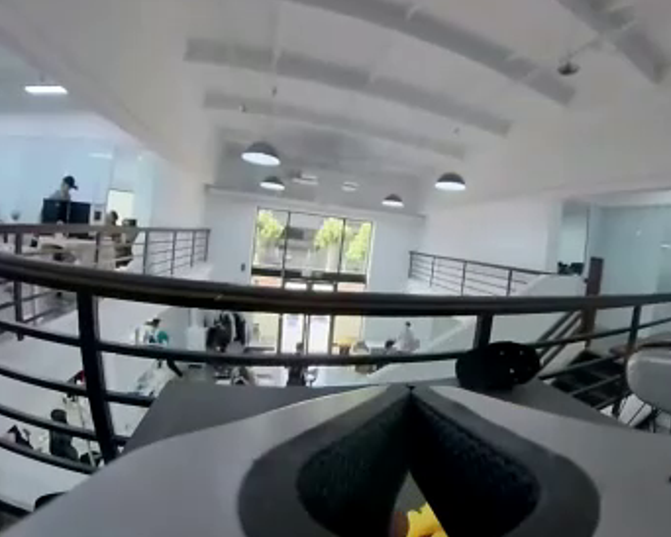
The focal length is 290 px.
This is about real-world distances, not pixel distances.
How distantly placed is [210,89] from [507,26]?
4.81 metres

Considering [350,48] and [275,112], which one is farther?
[275,112]

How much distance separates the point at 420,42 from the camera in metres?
3.02

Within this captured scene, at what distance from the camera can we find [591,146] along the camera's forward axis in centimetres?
313.1

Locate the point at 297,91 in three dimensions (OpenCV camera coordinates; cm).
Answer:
(-74.5, -293.9, 456.9)

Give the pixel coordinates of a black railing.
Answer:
(91, 314)

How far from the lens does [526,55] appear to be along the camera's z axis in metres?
2.71

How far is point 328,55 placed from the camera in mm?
3678

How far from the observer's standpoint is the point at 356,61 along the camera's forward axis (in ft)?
12.22

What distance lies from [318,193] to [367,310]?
642.7 cm

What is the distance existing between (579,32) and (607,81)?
3.365ft

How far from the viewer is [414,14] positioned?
8.552 feet

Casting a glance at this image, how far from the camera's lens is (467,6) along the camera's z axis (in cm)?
226.2

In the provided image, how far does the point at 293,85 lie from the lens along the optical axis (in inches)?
173.48

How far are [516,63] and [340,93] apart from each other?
2.79 meters

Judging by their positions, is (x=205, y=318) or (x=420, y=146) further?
(x=205, y=318)

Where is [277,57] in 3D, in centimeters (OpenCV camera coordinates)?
(-96.5, -300.2, 378.2)

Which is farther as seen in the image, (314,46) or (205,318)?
(205,318)
